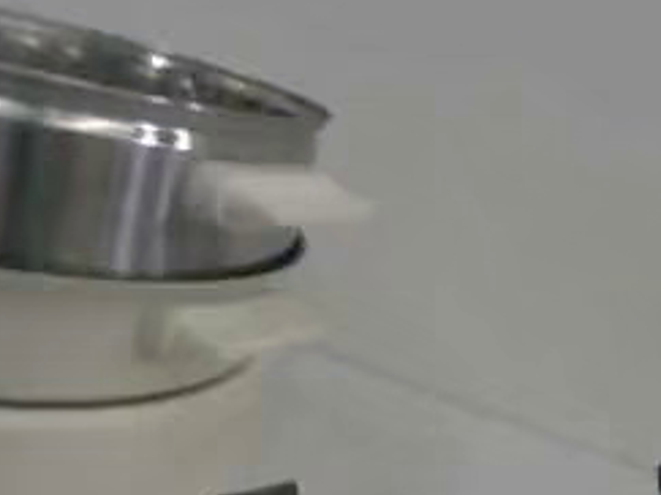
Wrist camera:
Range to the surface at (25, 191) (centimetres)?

31.3

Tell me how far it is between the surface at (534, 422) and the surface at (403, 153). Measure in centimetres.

23.7

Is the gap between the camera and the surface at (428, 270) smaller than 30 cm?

no

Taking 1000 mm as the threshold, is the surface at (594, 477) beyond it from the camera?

no

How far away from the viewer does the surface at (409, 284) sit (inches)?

28.3

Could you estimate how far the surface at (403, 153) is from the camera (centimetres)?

71.3

